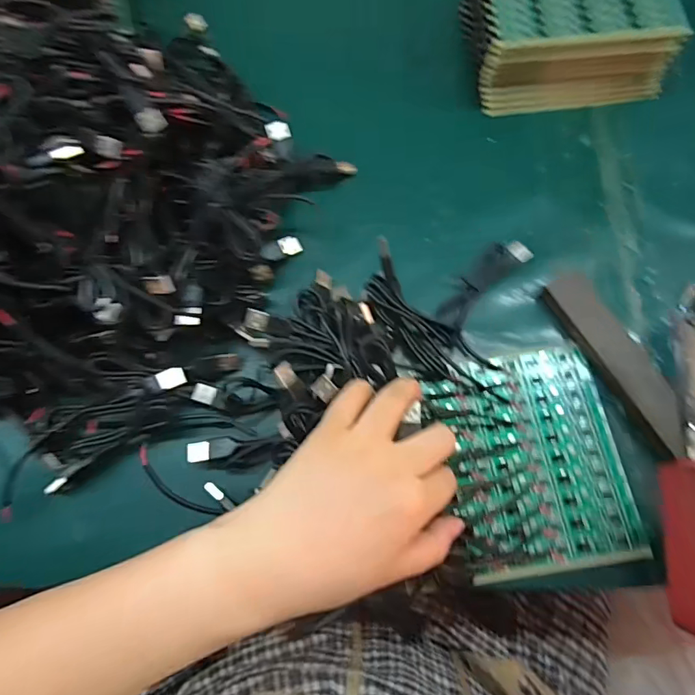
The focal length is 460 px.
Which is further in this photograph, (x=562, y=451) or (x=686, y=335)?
(x=562, y=451)

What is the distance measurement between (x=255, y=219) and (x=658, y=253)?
0.320 meters

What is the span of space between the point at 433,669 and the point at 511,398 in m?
0.209

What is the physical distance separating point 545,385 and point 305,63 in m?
0.386

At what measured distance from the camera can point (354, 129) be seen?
414mm

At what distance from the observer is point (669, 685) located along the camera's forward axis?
0.423m

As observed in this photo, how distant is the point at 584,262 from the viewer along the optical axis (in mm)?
350

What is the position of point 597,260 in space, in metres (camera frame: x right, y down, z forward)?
(0.199, -0.070, 0.350)

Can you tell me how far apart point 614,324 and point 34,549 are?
0.427 meters

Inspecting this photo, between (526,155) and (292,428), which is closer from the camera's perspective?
(292,428)

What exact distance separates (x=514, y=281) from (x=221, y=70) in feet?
1.063

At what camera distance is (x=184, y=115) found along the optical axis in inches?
14.06

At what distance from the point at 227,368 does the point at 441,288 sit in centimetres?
17.1

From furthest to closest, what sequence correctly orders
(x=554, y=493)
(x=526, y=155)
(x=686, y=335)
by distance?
(x=526, y=155) > (x=554, y=493) > (x=686, y=335)

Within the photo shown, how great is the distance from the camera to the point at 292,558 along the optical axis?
225 millimetres

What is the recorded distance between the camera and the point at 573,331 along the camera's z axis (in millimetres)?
329

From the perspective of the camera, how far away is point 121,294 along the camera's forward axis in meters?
0.300

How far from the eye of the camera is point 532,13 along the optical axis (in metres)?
0.356

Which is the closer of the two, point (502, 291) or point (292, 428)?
point (292, 428)

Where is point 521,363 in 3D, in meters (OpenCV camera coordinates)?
(0.128, 0.011, 0.331)

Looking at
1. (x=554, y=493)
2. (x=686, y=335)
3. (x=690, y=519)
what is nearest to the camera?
(x=690, y=519)

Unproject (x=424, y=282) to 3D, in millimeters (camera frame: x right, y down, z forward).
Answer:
(60, -52, 354)

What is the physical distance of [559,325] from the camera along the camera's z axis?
336 millimetres
